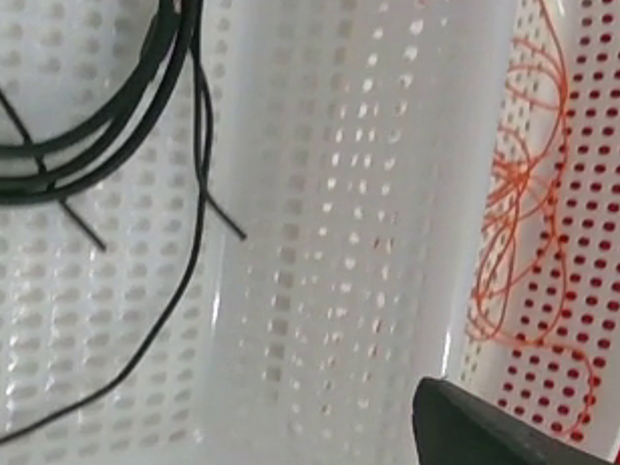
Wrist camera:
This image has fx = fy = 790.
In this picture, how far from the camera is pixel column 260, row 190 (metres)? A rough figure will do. 0.35 m
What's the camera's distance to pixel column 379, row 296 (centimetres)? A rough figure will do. 33 cm
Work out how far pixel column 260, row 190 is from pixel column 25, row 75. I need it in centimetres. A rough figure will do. 12 cm
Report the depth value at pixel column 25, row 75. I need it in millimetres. 277 mm
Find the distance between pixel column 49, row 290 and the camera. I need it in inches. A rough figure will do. 12 in
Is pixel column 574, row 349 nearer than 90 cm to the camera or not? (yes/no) yes
